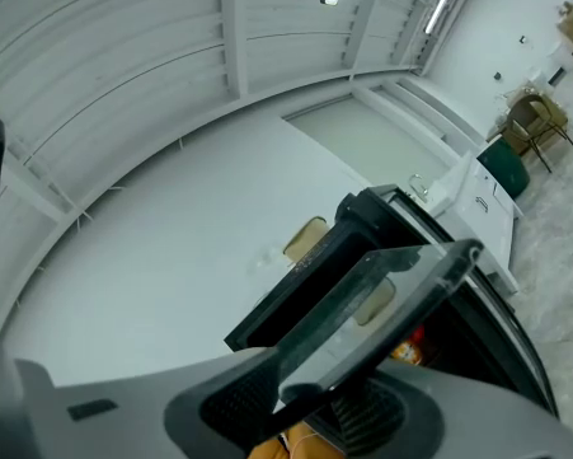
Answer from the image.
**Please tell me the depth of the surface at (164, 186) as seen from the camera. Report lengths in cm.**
Approximately 142.0 cm.

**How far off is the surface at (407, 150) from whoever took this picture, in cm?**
Approximately 210.6 cm.

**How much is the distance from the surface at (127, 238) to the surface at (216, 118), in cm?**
Approximately 141.8 cm.

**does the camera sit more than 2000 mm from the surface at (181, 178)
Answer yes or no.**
No.

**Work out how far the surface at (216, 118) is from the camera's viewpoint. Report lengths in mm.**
Approximately 1847 mm.

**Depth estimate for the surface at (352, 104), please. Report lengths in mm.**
Approximately 2515 mm.

